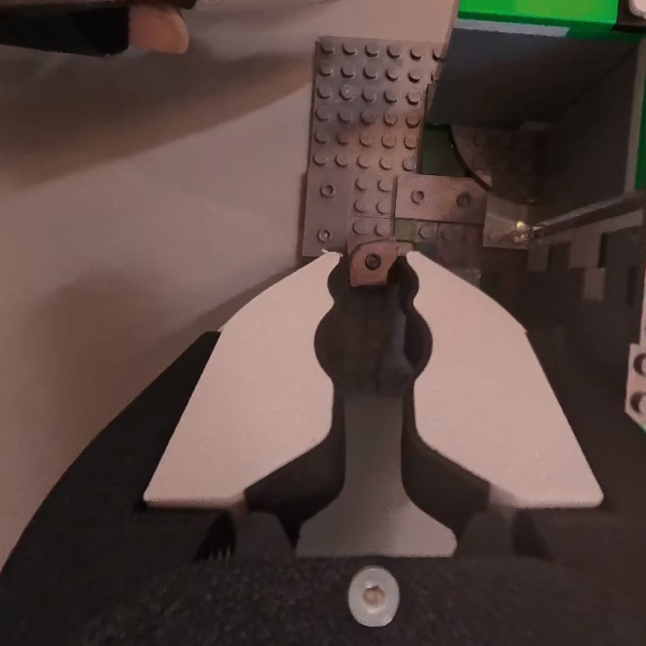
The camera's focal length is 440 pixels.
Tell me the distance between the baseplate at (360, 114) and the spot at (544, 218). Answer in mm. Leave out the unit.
75
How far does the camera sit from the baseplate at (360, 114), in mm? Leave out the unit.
154
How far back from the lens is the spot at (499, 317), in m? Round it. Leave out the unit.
0.10
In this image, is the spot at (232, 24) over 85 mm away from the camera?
yes
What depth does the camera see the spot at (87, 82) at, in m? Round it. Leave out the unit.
0.17
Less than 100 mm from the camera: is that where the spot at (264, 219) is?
no
